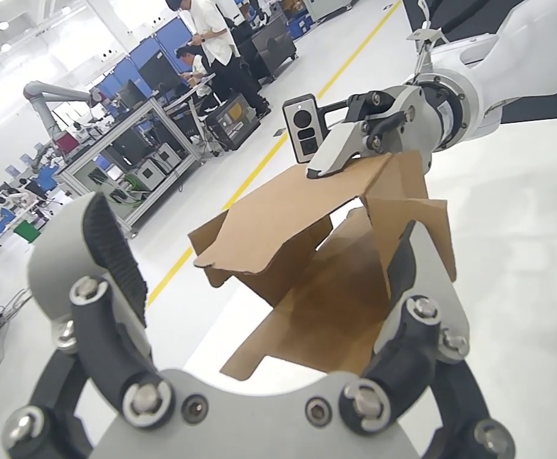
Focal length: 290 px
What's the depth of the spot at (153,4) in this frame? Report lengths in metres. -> 6.1
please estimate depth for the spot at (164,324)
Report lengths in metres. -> 1.7
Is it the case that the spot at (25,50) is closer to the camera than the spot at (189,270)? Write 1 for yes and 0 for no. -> 0
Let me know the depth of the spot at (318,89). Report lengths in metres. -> 3.0
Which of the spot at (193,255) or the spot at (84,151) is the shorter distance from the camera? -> spot at (193,255)
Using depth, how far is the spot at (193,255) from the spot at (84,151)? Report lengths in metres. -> 1.6
